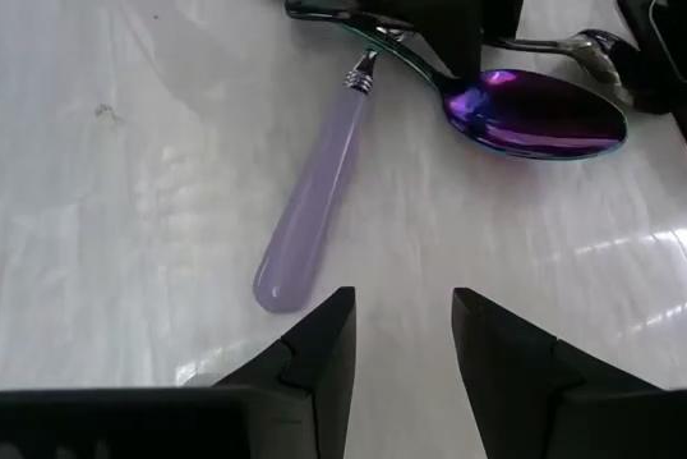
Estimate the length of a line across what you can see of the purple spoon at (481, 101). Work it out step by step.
Physical size: about 2.7 cm
Edge pixels: (472, 138), (489, 71)
Size in pixels = sqrt((489 - 472)^2 + (138 - 71)^2) = 69 px
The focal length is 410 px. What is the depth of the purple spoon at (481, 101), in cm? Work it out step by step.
Depth = focal length * physical size / size in pixels = 410 * 2.7 / 69 = 16.0 cm
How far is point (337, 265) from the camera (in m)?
0.16
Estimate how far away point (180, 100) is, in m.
0.17
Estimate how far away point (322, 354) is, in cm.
6.9
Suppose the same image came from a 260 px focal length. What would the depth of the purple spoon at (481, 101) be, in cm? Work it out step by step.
Depth = focal length * physical size / size in pixels = 260 * 2.7 / 69 = 10.2 cm
